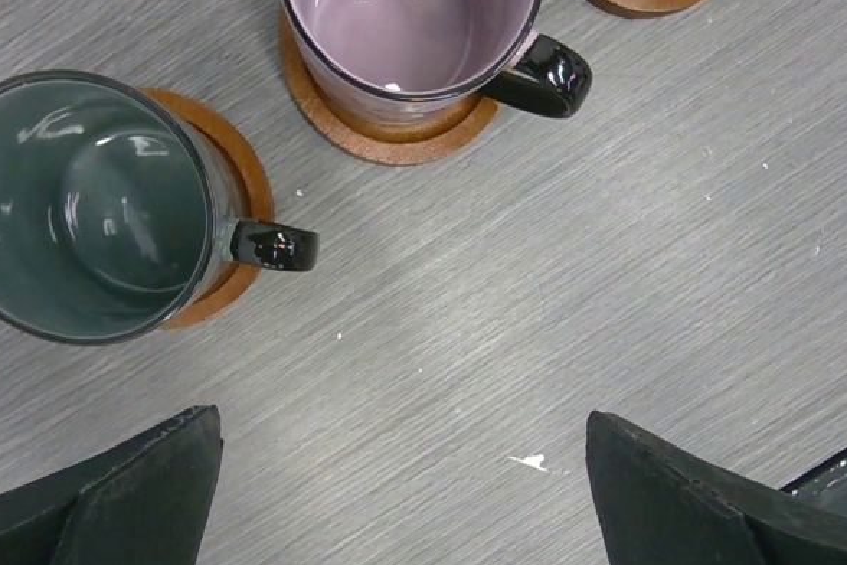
Input: Project the fingertip-to-dark green cup at column 91, row 225 vector onto the approach axis: how long is it? No need to be exact.
Output: 14 cm.
Input: In the direction the fingers point, how far is the mauve cup at column 401, row 52 ahead of the jaws? No need to be exact.
Output: 20 cm.
Input: Does the dark green cup at column 91, row 225 appear on the left or right relative to the tool tip?
Output: Left.
Input: Along the approach vector, what's the offset from the TCP to the coaster at column 396, row 146? No need to be exact.
Output: 18 cm.
